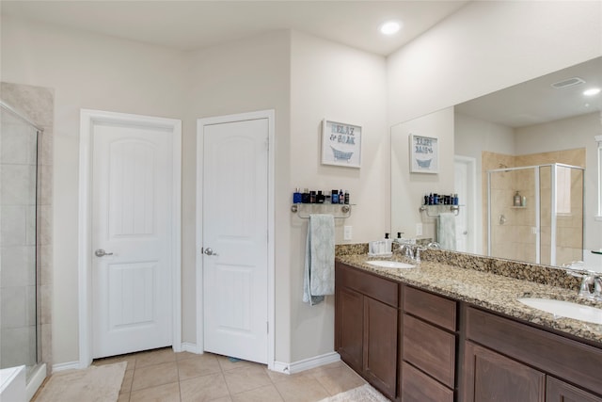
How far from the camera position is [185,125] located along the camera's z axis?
8.47 feet

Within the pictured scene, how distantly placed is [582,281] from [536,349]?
542 millimetres

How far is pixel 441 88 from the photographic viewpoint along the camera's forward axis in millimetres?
2207

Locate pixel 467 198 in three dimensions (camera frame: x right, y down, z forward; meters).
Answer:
(1.21, -0.02, 2.05)

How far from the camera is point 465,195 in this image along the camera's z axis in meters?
2.06

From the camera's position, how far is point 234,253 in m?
2.44

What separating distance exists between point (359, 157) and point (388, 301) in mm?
1257

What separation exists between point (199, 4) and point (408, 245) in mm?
2428

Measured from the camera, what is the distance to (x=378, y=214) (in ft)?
8.68

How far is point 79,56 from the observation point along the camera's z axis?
7.62 feet

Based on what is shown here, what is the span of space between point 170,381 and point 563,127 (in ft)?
10.1

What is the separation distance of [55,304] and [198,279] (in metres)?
1.09

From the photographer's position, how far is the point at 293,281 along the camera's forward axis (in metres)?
2.28

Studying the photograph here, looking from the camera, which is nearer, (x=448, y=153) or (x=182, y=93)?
(x=448, y=153)

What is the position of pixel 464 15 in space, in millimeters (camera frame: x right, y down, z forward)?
(1167, -1325, 2020)

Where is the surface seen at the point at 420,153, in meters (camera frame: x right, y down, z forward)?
(1.02, -0.40, 2.40)

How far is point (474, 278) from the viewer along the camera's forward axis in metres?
1.70

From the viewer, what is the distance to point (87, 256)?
2318mm

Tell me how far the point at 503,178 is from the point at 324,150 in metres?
1.27

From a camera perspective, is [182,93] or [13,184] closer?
[13,184]
